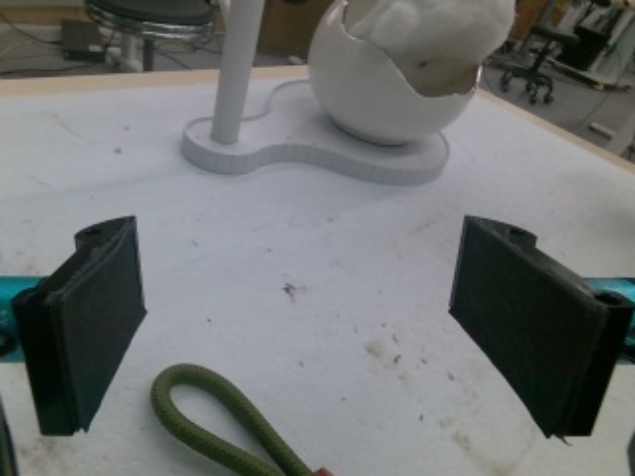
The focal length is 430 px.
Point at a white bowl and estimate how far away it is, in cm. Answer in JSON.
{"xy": [381, 112], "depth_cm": 32.0}
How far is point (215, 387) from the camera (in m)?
0.173
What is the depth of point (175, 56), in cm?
212.3
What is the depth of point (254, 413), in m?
0.167
